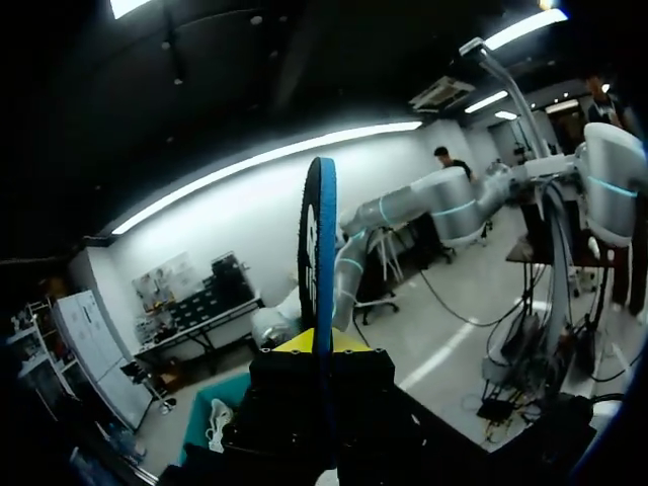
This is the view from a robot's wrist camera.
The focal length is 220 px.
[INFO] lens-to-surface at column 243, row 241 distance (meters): 2.96
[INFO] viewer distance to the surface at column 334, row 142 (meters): 3.53
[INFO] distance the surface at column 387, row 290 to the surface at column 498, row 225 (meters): 2.82
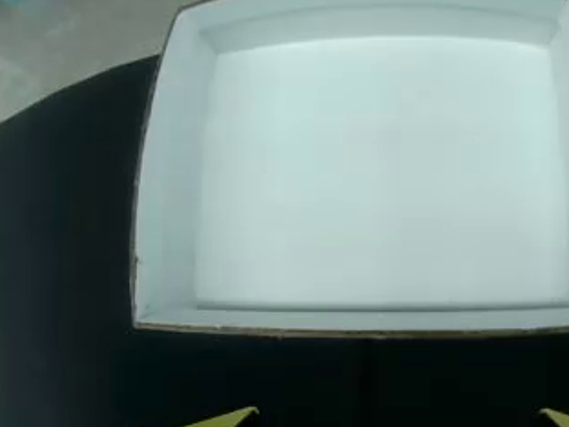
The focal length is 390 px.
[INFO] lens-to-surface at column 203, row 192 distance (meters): 0.41
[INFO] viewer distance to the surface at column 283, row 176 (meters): 0.38
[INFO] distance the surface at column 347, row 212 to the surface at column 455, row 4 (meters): 0.22
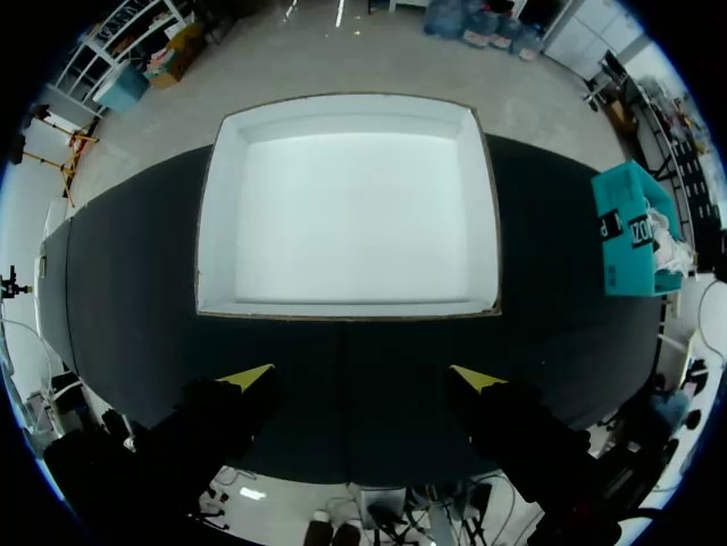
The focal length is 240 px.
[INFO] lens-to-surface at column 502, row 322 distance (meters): 0.35
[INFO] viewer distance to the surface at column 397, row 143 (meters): 0.35
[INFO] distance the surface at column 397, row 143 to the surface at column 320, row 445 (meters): 0.54
